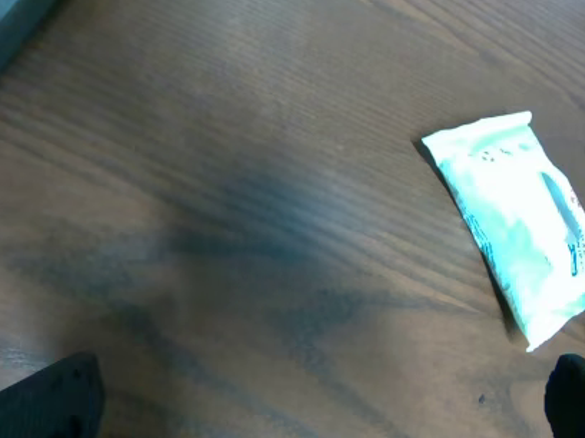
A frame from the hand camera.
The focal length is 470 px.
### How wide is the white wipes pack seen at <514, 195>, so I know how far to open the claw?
Roughly 57 mm

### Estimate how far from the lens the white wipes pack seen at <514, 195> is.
Roughly 241 mm

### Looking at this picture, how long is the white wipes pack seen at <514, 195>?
Roughly 116 mm

